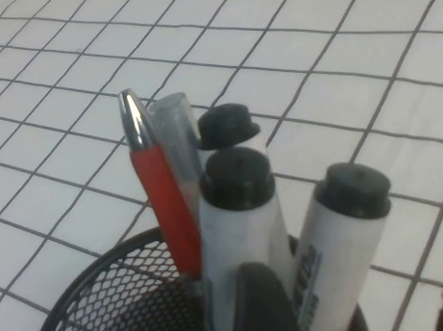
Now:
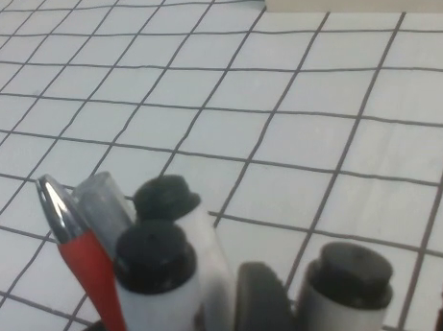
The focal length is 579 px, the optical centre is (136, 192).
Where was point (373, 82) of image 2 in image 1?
[409, 45]
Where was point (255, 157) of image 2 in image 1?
[288, 115]
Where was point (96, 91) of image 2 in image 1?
[136, 49]
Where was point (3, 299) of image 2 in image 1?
[44, 241]
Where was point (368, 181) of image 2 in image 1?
[397, 140]
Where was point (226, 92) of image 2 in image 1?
[264, 52]
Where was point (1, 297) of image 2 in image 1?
[42, 239]
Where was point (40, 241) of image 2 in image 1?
[80, 189]
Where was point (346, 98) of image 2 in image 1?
[381, 60]
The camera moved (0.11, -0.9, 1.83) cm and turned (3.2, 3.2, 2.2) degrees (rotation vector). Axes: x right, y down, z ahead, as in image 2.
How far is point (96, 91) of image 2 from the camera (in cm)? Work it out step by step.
In image 1: (136, 49)
Lens distortion: small
Corrected for the turn = (136, 49) rotated by (-3.2, -3.2, -2.2) degrees = (99, 83)
Shift in y = 83 - 91 = -8 px, too small to triangulate
Depth by eye ~ 43.5 cm
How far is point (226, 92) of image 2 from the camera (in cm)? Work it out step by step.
In image 1: (264, 52)
Lens distortion: small
Corrected for the turn = (264, 52) rotated by (-3.2, -3.2, -2.2) degrees = (224, 83)
Shift in y = 83 - 92 = -9 px, too small to triangulate
Depth by eye ~ 37.7 cm
